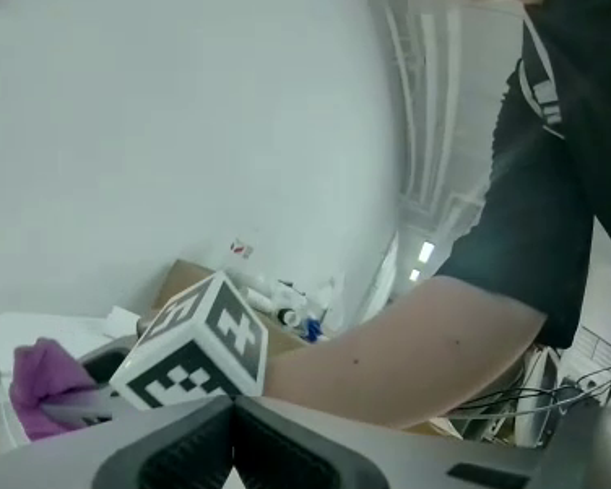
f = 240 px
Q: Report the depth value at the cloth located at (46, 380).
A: ~10.0 centimeters.
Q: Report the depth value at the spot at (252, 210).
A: ~93.6 centimeters.
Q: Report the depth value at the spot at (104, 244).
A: ~46.4 centimeters.
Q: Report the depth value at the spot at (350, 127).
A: ~145.6 centimeters.
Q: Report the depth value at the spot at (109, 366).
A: ~16.5 centimeters.
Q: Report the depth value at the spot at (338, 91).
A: ~122.6 centimeters.
